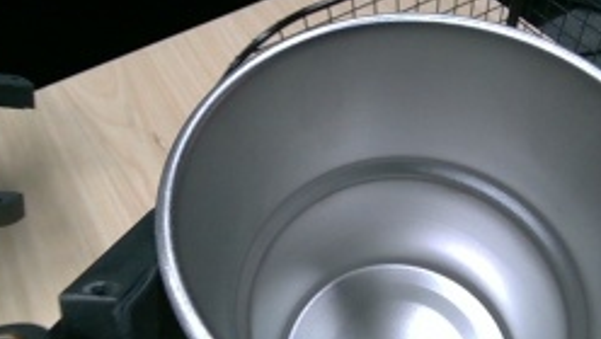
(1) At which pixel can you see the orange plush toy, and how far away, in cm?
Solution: I can't find the orange plush toy in this picture.
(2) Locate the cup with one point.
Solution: (430, 257)
